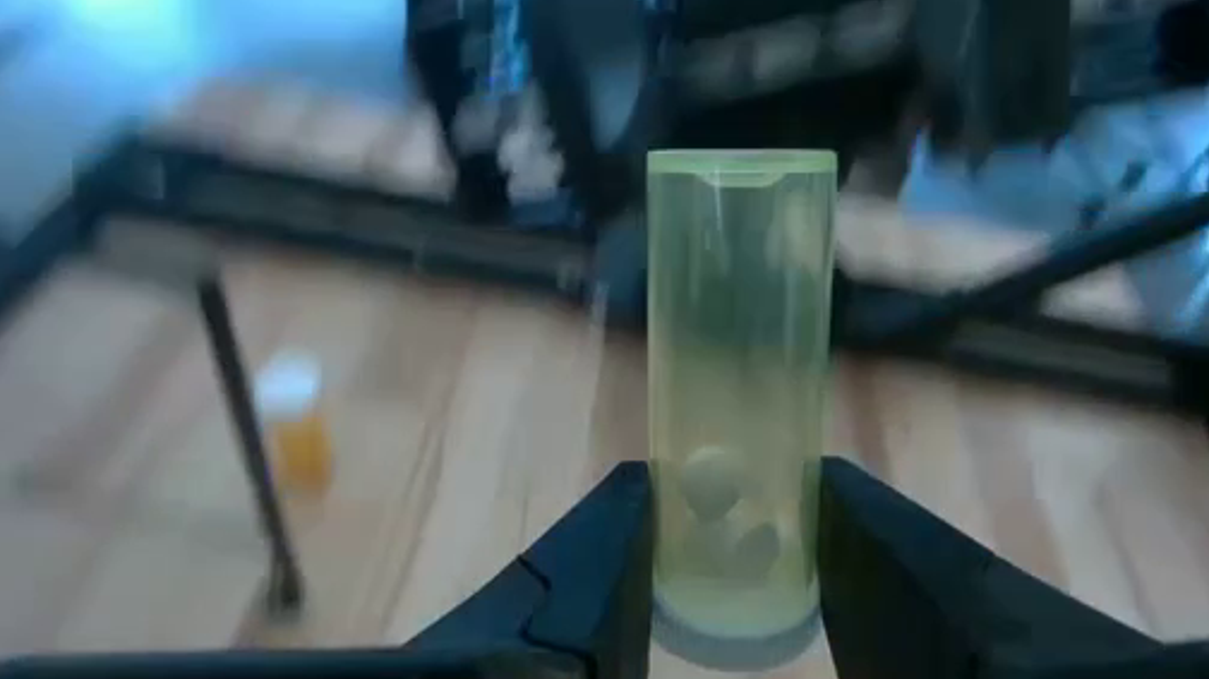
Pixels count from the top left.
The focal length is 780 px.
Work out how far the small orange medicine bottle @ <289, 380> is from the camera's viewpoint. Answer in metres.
Roughly 0.338 m.
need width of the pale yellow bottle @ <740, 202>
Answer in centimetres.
Roughly 2.2 cm.
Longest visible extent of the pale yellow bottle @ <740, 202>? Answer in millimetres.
Maybe 59 mm.
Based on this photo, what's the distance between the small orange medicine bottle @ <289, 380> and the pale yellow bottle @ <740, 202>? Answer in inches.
Close to 12.0 in.
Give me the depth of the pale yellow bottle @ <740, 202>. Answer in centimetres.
8.6 cm, roughly.
